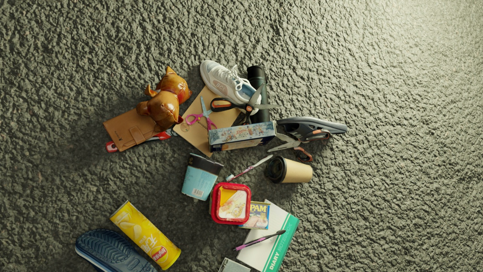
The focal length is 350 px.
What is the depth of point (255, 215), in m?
1.056
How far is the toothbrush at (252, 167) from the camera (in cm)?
113.7
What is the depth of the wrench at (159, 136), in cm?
104.2
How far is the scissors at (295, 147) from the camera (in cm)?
115.3
